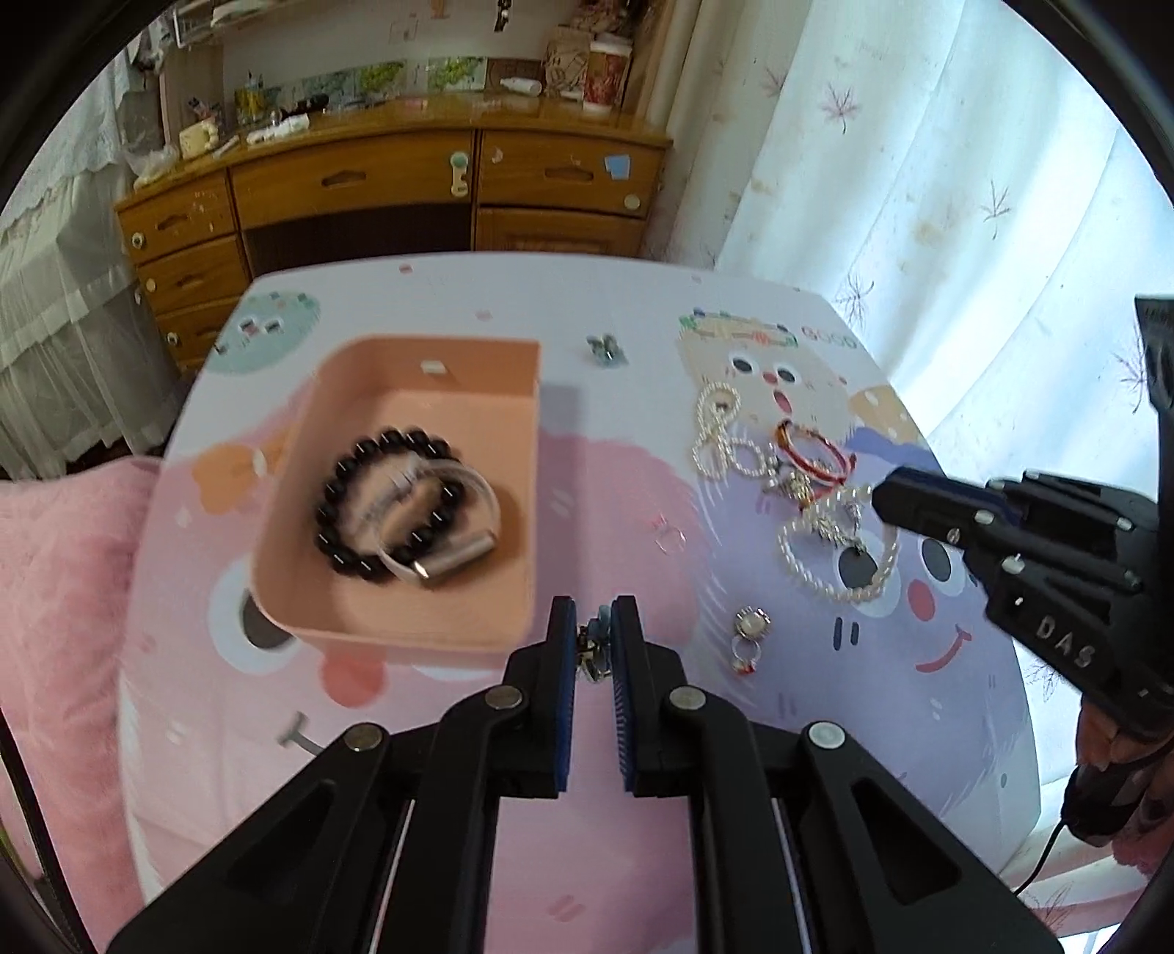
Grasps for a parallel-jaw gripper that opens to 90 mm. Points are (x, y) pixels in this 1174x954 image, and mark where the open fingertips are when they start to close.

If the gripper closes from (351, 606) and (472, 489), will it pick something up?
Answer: No

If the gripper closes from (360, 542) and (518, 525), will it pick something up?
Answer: No

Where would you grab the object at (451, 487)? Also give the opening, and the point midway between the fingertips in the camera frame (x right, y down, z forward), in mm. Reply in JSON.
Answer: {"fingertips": [[374, 571], [505, 503]], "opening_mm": 78, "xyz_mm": [-74, 20, 223]}

